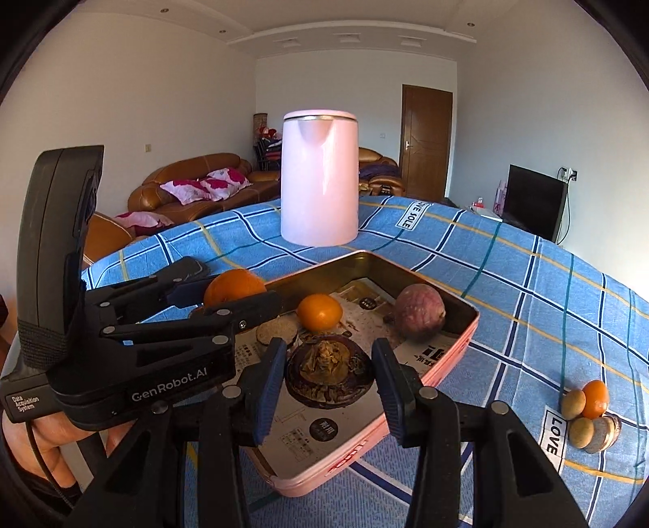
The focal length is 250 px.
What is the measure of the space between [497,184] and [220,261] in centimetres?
283.4

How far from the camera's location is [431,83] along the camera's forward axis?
2.929m

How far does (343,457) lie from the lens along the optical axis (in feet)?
0.331

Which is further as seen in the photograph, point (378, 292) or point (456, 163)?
point (456, 163)

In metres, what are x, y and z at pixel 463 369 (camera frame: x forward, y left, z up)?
(0.185, -0.119, -0.078)

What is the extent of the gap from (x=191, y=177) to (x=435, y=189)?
383.3cm

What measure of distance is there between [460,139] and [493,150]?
1286 millimetres

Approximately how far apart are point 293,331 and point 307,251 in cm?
21.2

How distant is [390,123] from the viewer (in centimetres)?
346.6

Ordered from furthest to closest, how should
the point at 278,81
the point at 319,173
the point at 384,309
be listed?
1. the point at 278,81
2. the point at 319,173
3. the point at 384,309

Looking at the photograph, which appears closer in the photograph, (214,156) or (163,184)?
(163,184)

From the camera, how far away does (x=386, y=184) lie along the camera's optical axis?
121.92 inches

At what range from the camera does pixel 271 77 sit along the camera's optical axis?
10.756ft

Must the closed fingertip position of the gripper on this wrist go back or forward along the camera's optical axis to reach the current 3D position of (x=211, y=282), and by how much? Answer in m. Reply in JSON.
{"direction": "forward", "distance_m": 0.041}

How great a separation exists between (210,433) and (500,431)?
83 millimetres

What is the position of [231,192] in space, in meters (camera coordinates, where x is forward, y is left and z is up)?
(2.384, 1.019, 0.921)

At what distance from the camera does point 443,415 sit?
61 millimetres

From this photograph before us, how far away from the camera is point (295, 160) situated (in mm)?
343

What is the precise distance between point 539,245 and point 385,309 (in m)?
0.310

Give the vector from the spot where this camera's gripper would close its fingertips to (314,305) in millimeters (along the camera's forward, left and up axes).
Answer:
(86, 13, 15)

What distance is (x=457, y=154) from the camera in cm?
331.0

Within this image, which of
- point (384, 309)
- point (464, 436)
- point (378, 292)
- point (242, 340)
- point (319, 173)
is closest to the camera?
point (464, 436)

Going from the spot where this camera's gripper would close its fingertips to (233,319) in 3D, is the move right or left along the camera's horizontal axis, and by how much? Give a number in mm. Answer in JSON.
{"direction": "left", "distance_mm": 50}

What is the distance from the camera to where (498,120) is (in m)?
1.828

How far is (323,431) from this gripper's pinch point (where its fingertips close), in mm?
66

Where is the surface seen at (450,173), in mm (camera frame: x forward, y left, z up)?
(3727, -2163, 1871)
